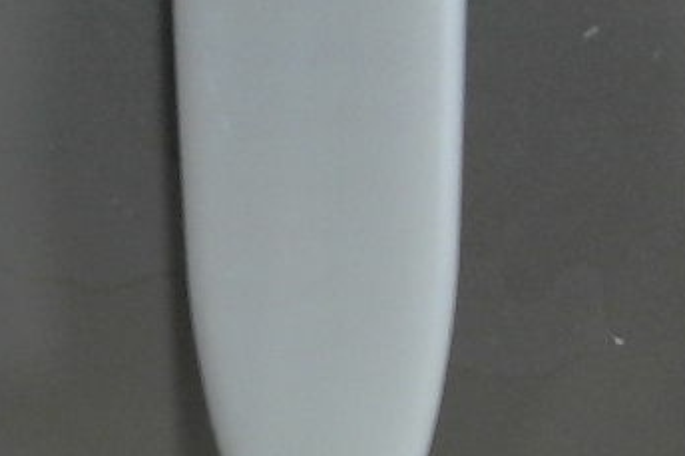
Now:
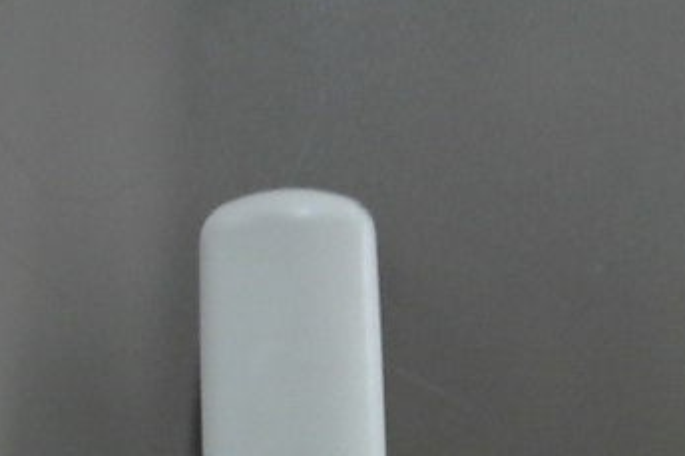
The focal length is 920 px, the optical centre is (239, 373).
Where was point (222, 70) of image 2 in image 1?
out of view
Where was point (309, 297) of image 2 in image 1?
out of view
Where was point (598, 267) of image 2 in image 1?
out of view
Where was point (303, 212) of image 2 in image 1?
out of view
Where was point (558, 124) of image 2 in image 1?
out of view
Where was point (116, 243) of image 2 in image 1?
out of view
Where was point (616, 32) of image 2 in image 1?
out of view
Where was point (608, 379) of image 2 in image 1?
out of view
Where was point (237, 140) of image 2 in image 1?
out of view
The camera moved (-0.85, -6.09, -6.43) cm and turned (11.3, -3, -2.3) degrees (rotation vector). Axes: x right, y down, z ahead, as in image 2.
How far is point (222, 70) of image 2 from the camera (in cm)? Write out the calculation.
Same point in image 1: out of view, so can't triangulate
Depth ≈ 24.8 cm
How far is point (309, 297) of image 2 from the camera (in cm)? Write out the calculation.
Same point in image 1: out of view, so can't triangulate
Depth ≈ 19.3 cm
